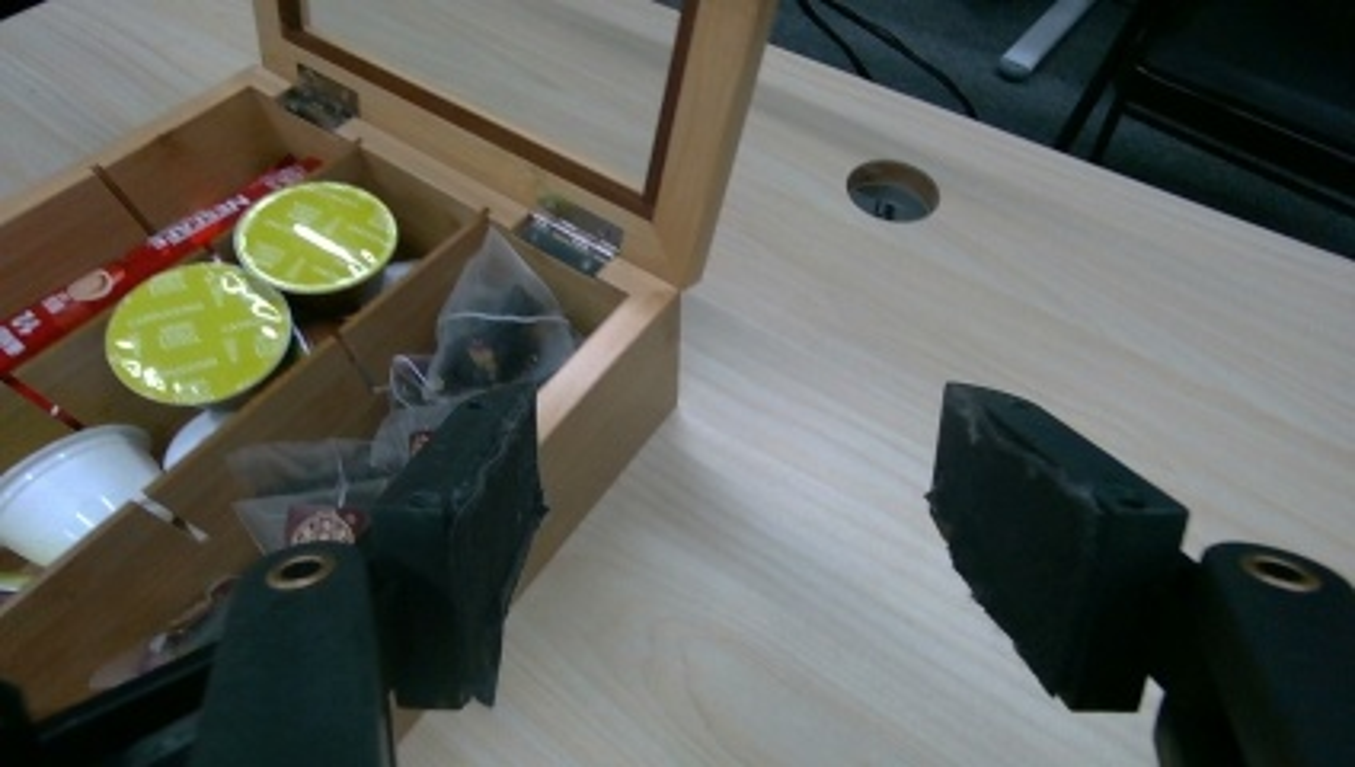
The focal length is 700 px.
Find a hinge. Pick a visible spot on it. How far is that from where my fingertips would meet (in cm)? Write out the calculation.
Where the fingertips would meet: at (731, 423), depth ≈ 11.2 cm
Hinge: at (567, 231), depth ≈ 25.0 cm
Ahead = object depth - fingertip depth = 25.0 - 11.2 = 13.8 cm
Right of the fingertips ≈ -4.8 cm
Down from the fingertips ≈ -6.1 cm
Total distance = √(ahead² + right² + down²) = √(13.8² + (-4.8)² + (-6.1)²) = 15.8 cm
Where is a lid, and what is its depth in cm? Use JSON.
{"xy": [570, 97], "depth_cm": 41.6}
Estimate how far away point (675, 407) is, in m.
0.296
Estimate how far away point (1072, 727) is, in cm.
22.8
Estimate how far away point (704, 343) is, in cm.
31.6
